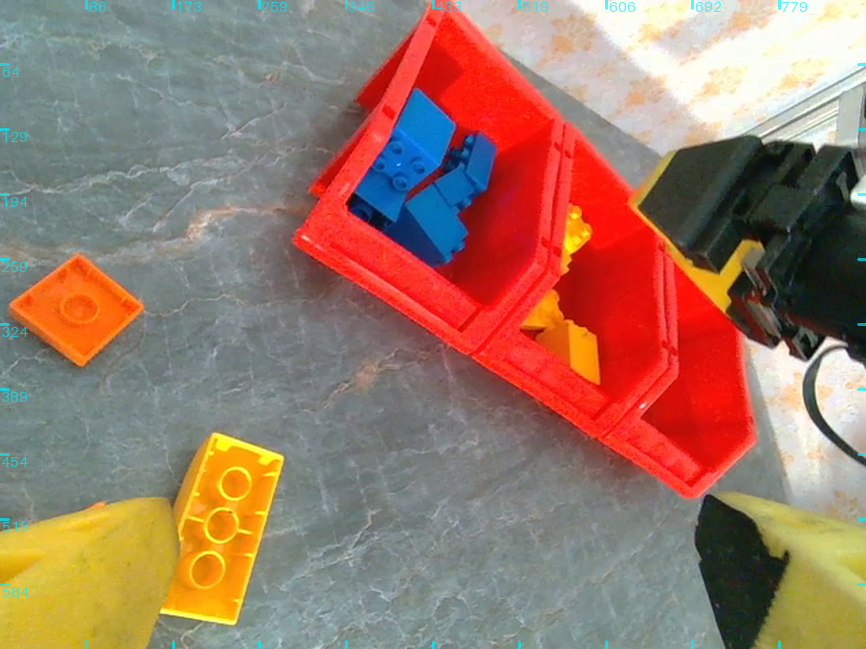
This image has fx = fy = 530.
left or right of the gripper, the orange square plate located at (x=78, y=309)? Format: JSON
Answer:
{"result": "left"}
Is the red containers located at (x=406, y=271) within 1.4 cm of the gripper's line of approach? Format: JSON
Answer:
{"result": false}
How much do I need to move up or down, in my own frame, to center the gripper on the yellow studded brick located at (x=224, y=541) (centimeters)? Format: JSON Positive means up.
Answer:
{"up_cm": -8.9}
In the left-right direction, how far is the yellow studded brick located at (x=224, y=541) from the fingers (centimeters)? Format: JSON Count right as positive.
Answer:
{"right_cm": -7.9}
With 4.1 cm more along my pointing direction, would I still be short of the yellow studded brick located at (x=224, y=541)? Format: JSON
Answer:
{"result": true}
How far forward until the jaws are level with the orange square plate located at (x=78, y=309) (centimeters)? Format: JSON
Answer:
{"result_cm": 11.6}
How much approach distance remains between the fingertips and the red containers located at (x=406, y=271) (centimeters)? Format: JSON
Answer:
{"result_cm": 19.5}
